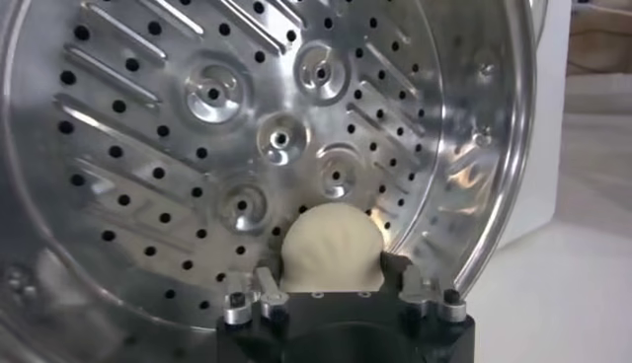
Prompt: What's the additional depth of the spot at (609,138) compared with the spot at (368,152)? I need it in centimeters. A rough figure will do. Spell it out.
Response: Seventy-two centimetres.

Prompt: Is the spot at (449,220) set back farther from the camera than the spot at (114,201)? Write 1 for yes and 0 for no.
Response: 1

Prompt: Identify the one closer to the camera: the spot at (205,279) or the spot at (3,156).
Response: The spot at (3,156).

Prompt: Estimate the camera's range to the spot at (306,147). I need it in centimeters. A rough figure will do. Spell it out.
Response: Twenty-three centimetres.

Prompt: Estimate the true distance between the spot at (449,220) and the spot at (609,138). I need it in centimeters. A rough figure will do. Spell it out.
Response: One hundred seven centimetres.

